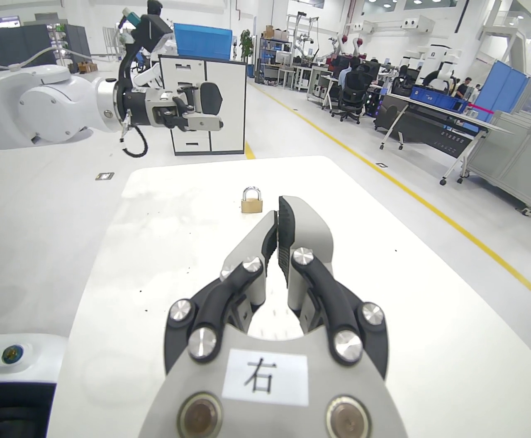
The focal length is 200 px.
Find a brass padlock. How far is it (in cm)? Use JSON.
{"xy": [249, 205], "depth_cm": 41.6}
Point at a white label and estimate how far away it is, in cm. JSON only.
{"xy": [283, 385], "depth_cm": 5.3}
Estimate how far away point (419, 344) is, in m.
0.239
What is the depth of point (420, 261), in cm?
34.9
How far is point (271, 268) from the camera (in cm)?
31.8
